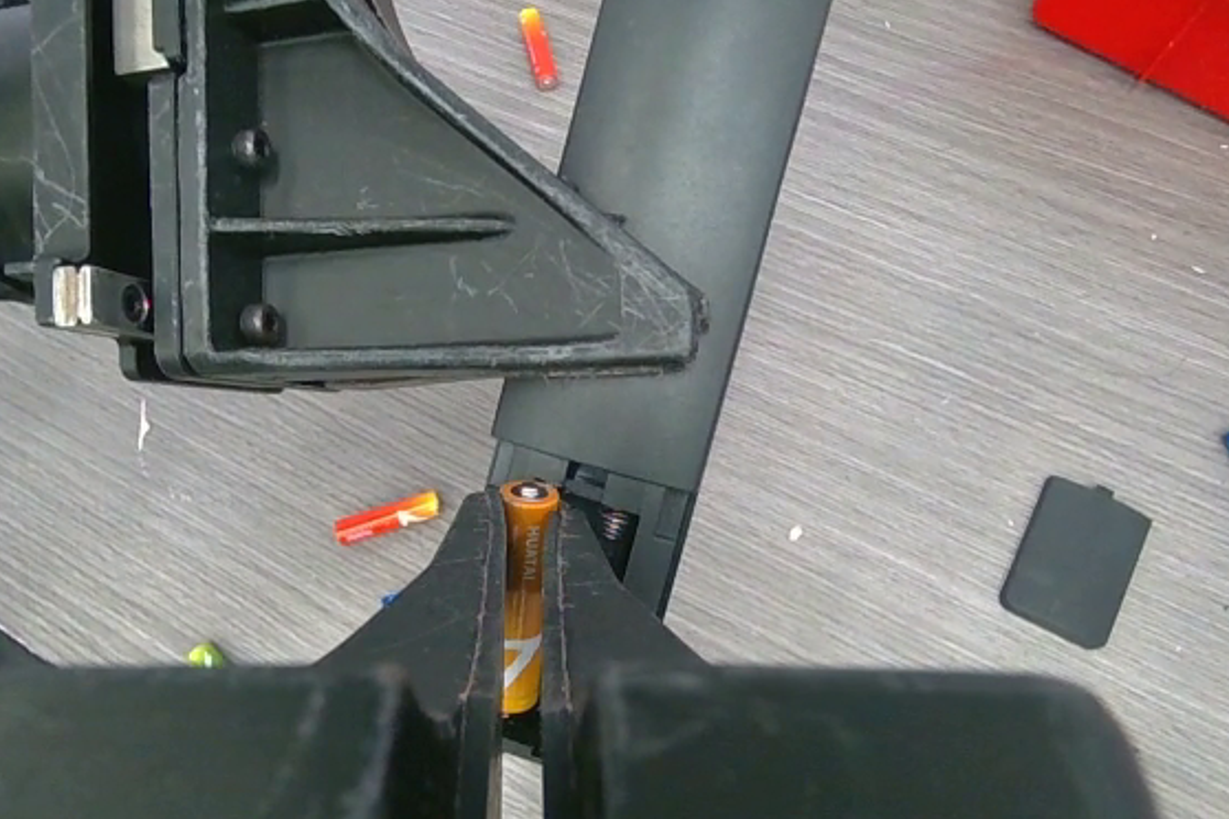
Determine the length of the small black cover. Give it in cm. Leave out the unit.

5.8

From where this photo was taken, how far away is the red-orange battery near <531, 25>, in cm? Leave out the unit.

41.3

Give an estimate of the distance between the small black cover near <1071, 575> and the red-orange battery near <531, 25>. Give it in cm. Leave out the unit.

33.3

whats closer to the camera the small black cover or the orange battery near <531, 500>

orange battery

